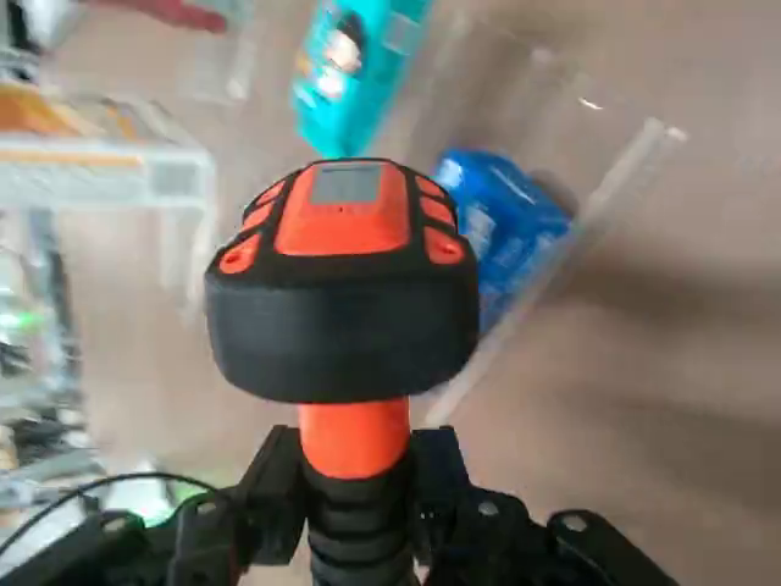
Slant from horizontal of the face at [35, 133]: 86°
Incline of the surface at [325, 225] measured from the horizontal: 69°
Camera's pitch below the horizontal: 45°
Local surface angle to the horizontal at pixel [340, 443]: 35°
